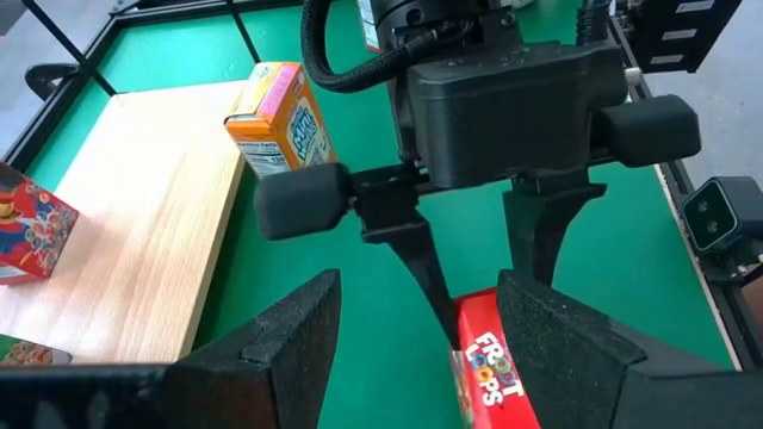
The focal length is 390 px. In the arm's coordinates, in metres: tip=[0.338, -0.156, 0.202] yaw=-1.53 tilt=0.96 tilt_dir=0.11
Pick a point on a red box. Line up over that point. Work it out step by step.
Red box: at (38, 218)
Going straight down, the gripper lands at: (431, 405)
Gap right in the picture ≈ -0.325 m
Gap up in the picture ≈ 0.140 m
Picture right, in the arm's axes = (cos(yaw), sin(yaw)) = (cos(-1.53), sin(-1.53)) = (0.041, -0.999)
Picture up, in the arm's axes = (-sin(yaw), cos(yaw)) = (0.999, 0.041)
Move = gap right * picture right + gap up * picture up = -0.325 * (0.041, -0.999) + 0.140 * (0.999, 0.041) = (0.127, 0.330) m
Target = tip + move = (0.338, -0.156) + (0.127, 0.330) = (0.465, 0.174) m
Distance to move = sqrt(0.127^2 + 0.330^2) = 0.354 m
Lined up before moving (within 0.02 m)? 0.354 >= 0.02, so no
